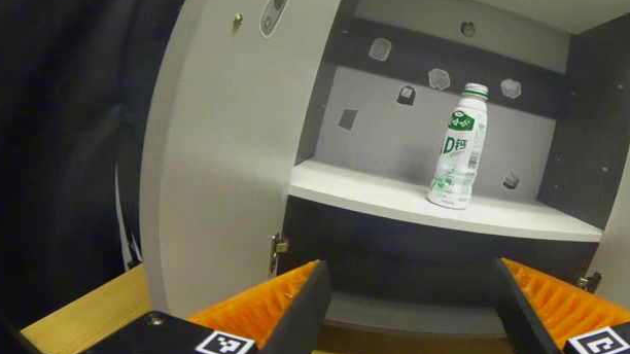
distance from camera to point (308,181): 17.5 in
measured distance point (133,134) to point (238,25): 32.9 in
point (238,25) distance to camera: 6.5 in
farther of point (436,343) and point (442,74): point (442,74)
point (279,218) → point (436,343) length: 14.9 in
